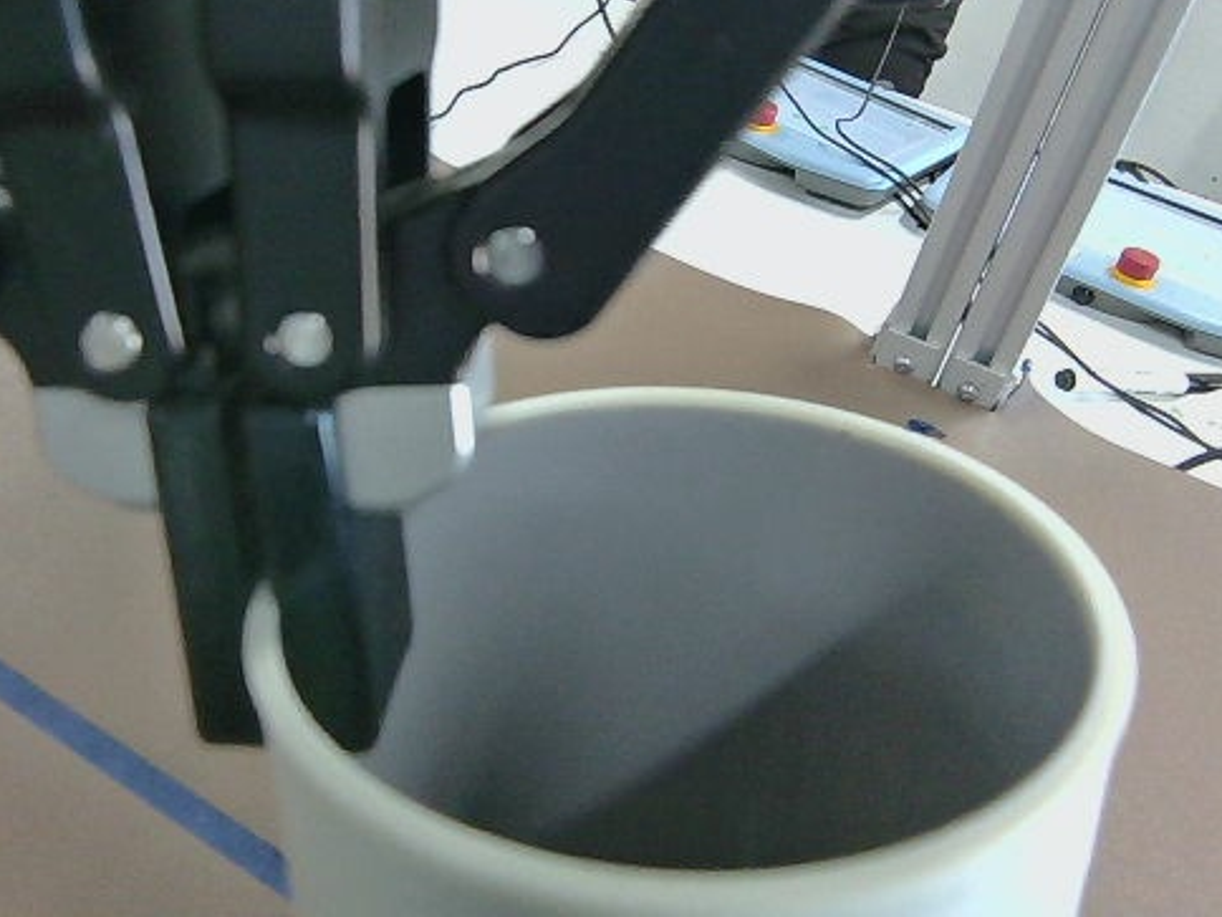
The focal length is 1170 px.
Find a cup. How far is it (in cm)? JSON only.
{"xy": [756, 658], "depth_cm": 15.8}
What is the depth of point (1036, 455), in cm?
55.8
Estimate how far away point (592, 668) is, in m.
0.162
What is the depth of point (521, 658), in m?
0.160
